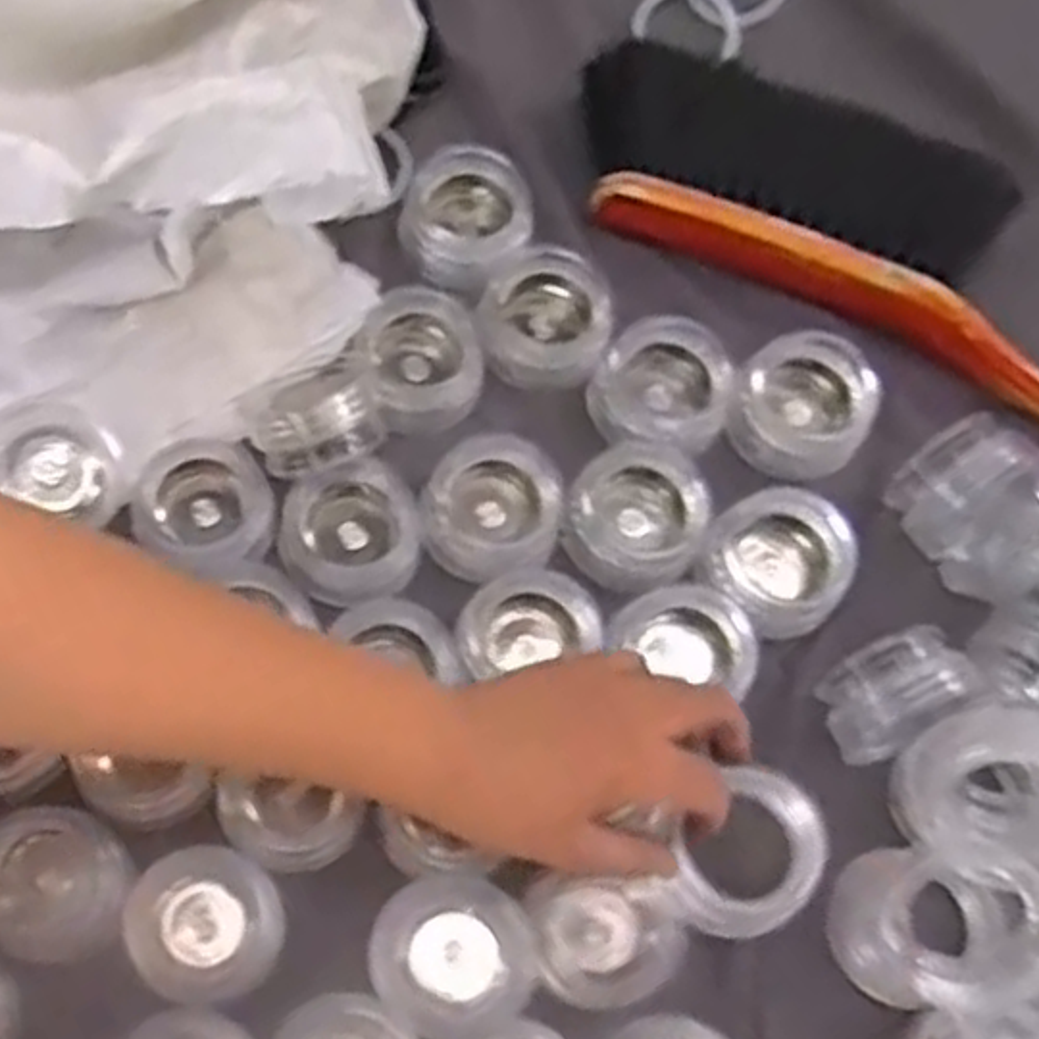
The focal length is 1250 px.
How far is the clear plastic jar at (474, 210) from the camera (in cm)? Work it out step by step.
Endpoints: (464, 144), (464, 293)
Actual size ≈ 7.5 cm
Size in pixels = 293 - 144 = 149 px
Depth = focal length * actual size / size in pixels = 1250 * 7.5 / 149 = 62.9 cm
